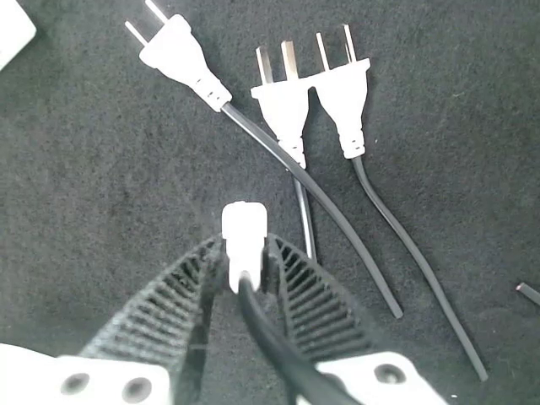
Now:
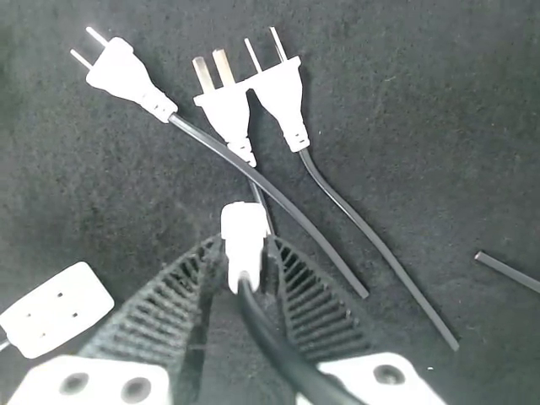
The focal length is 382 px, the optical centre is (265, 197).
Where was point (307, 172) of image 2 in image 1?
[357, 181]
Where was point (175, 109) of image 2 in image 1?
[230, 98]
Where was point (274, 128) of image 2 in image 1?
[330, 131]
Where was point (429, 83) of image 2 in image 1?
[497, 104]
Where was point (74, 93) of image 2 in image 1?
[121, 68]
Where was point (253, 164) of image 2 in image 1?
[303, 166]
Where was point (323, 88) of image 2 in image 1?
[387, 95]
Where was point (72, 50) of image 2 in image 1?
[126, 22]
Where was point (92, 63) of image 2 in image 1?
[148, 40]
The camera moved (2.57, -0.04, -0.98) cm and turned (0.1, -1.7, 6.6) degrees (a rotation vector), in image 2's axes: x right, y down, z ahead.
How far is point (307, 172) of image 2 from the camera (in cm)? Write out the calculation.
In image 1: (357, 181)
Lens distortion: small
With the camera's turn undone = (357, 181) rotated by (-0.1, 1.7, -6.6) degrees = (367, 170)
Shift in x = 367 − 307 = 60 px
Pixels from centre = 367 − 265 = 102 px
Depth = (focal length × move right − pixels from centre × move ahead) ÷ shift = (382 × 2.57 − 102 × (-0.98)) ÷ 60 = (981.74 − (-99.96)) ÷ 60 = 1081.7 ÷ 60 = 18.0 cm
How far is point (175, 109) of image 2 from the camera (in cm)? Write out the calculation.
In image 1: (230, 98)
Lens distortion: small
With the camera's turn undone = (230, 98) rotated by (-0.1, 1.7, -6.6) degrees = (230, 103)
Shift in x = 230 − 175 = 55 px
Pixels from centre = 230 − 265 = -35 px
Depth = (focal length × move right − pixels from centre × move ahead) ÷ shift = (382 × 2.57 − (-35) × (-0.98)) ÷ 55 = (981.74 − 34.3) ÷ 55 = 947.44 ÷ 55 = 17.2 cm
